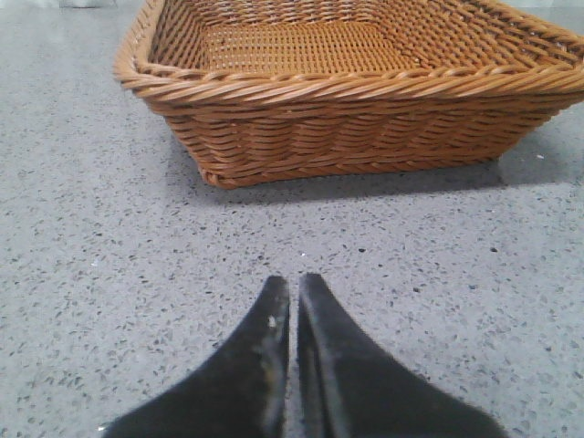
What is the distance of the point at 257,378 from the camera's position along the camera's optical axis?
0.066 metres

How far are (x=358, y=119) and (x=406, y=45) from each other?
0.220 m

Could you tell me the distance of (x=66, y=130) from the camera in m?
0.284

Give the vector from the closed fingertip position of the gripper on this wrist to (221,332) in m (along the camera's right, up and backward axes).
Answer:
(-0.025, -0.014, -0.045)

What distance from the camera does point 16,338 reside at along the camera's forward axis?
0.157 metres

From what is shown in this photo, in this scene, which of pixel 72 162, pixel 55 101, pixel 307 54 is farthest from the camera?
pixel 307 54

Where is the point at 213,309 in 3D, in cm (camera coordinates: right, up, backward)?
(-2.9, -4.1, -16.9)

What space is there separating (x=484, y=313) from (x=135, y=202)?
0.539 ft

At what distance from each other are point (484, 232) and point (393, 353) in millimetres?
87

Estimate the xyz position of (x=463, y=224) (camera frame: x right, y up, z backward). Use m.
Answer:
(0.082, -0.011, -0.217)

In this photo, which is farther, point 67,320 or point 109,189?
point 109,189

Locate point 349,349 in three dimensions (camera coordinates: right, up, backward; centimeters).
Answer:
(1.0, -2.5, -7.6)

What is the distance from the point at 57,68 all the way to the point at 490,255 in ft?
1.168

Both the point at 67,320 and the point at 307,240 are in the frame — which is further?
the point at 307,240

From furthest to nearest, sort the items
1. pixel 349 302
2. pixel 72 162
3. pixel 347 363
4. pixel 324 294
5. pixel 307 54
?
pixel 307 54
pixel 72 162
pixel 349 302
pixel 324 294
pixel 347 363

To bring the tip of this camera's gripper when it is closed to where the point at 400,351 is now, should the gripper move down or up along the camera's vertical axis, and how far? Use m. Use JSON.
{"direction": "down", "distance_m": 0.019}

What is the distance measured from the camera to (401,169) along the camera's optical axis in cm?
25.0

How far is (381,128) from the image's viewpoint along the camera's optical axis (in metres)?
0.213

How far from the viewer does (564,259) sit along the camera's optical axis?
19.8 cm

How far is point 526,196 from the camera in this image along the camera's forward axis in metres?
0.237

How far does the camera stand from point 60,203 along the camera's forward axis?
8.68 inches

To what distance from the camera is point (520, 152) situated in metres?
0.276

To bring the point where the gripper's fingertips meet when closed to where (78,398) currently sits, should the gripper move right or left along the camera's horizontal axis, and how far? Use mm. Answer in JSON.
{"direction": "left", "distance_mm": 65}

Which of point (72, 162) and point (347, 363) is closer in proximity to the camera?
point (347, 363)

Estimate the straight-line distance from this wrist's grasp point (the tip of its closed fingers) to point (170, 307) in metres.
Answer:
0.070

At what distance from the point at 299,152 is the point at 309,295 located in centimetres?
13.0

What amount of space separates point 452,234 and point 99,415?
0.158 m
